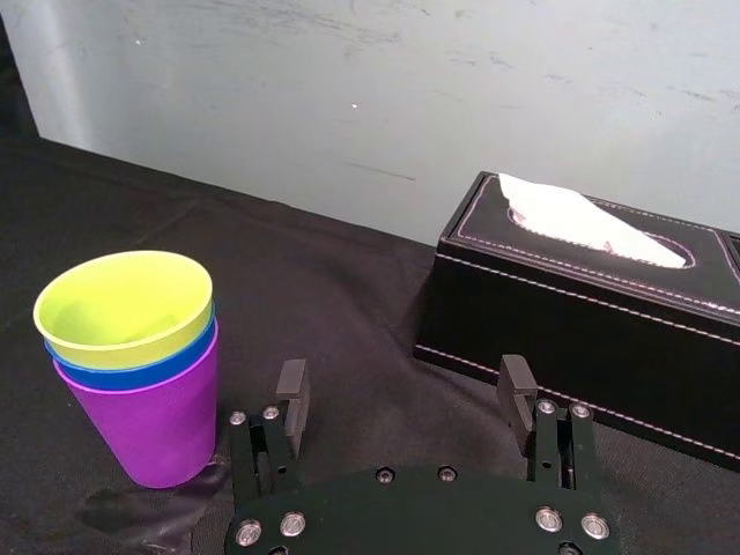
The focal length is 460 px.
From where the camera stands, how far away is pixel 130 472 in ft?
0.692

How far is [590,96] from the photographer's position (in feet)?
1.808

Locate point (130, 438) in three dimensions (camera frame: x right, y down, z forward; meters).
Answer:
(-0.100, 0.063, 0.185)

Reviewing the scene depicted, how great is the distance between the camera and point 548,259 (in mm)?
255

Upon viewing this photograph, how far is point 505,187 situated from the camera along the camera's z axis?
294 millimetres

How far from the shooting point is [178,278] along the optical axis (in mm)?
204

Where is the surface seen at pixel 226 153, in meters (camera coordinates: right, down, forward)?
(-0.262, -0.233, 0.802)

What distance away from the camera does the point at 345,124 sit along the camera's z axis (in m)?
0.690

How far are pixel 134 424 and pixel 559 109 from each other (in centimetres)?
58.2

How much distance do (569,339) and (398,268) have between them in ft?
0.566

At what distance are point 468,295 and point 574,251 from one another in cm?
6.6

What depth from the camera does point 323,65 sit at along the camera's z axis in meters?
0.656

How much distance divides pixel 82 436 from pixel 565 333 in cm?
27.1

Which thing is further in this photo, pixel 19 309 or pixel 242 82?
pixel 242 82

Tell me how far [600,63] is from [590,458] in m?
0.534

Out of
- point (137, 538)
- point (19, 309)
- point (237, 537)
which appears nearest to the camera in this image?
point (237, 537)

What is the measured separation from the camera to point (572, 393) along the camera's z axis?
0.922ft

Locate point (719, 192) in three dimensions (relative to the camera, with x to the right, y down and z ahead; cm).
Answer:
(42.3, -11.3, 55.3)

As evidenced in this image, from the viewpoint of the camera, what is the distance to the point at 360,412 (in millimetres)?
272

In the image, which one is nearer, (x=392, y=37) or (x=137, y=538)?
(x=137, y=538)

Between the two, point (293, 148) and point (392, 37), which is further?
point (293, 148)

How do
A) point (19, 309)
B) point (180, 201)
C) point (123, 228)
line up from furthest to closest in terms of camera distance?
point (180, 201) → point (123, 228) → point (19, 309)

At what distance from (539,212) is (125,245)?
0.335 meters
